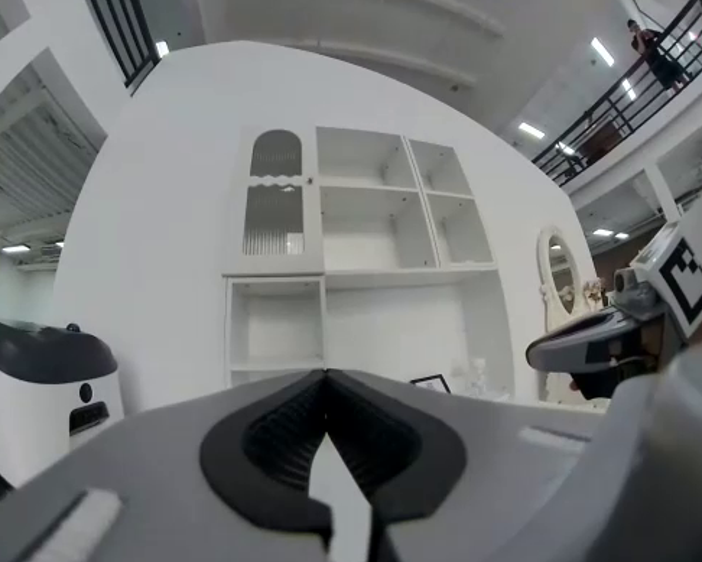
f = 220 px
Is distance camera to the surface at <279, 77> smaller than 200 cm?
Yes.

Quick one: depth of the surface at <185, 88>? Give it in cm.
95 cm.

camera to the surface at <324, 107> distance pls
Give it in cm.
112 cm.

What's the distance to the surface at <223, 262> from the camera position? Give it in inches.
22 in.

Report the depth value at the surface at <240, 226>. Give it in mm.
583 mm.

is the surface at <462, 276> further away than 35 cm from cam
Yes.

